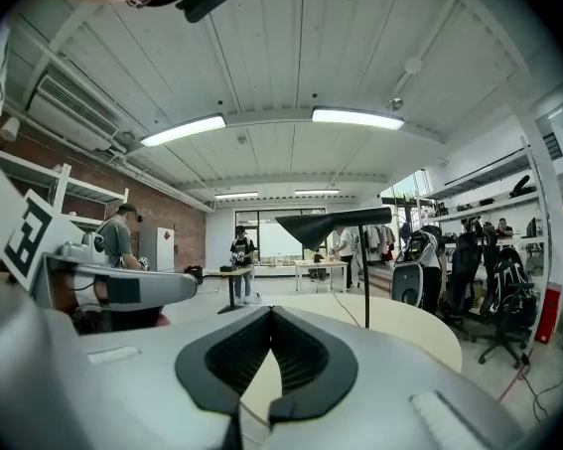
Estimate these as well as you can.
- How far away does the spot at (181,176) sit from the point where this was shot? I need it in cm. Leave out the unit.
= 280.4
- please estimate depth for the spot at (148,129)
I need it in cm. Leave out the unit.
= 137.5
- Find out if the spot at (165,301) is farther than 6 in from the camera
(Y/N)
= N
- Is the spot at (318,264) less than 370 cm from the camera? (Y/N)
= Y
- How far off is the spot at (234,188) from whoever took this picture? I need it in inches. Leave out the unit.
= 148.5
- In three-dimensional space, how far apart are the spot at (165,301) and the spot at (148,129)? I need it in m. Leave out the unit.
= 2.471
